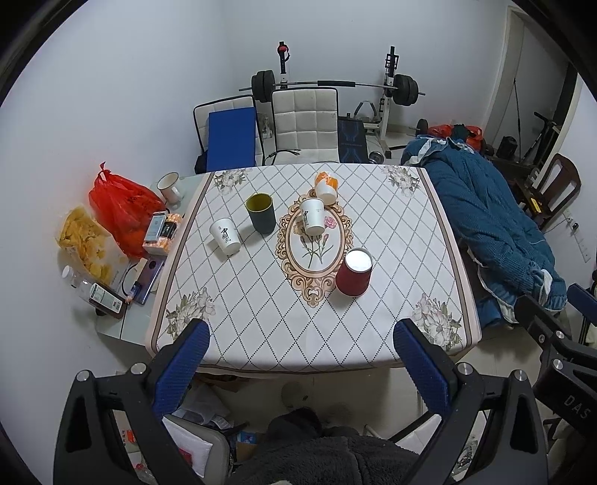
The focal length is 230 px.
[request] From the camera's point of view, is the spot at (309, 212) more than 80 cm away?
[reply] no
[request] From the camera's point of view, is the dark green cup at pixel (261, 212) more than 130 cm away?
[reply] no
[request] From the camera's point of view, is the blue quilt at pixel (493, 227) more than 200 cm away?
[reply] no
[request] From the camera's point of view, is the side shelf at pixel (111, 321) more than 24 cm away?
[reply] yes
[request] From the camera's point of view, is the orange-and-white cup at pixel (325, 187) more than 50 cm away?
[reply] yes
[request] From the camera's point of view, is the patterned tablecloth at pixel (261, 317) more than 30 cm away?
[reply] yes
